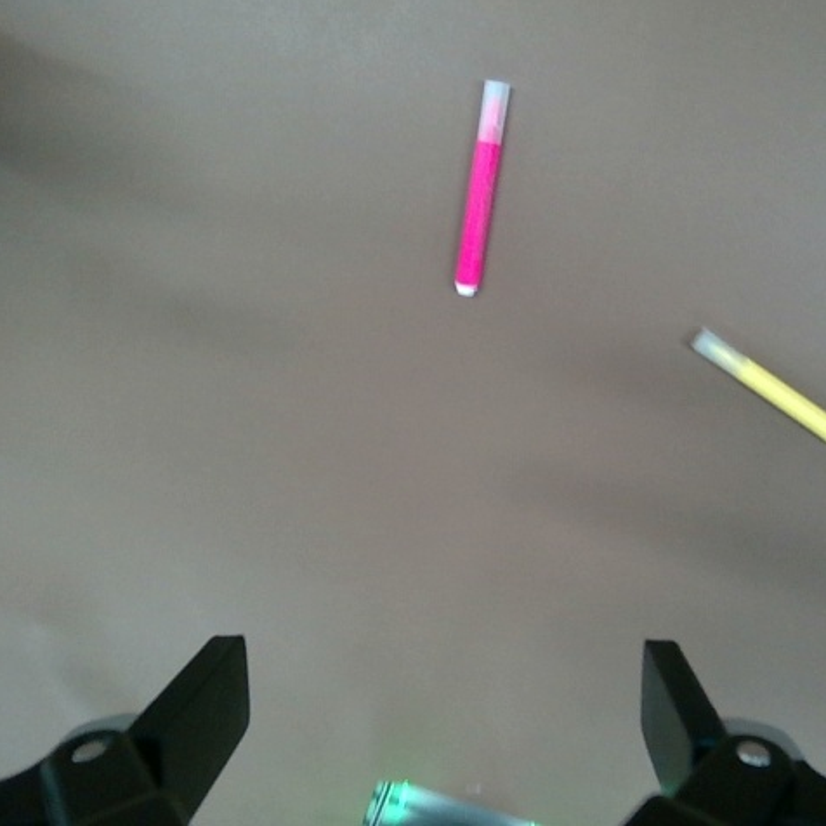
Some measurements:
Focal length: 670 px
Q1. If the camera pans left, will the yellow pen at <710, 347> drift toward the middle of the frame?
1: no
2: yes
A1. 1

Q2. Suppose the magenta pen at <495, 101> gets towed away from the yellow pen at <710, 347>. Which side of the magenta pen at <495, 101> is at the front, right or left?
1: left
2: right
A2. 1

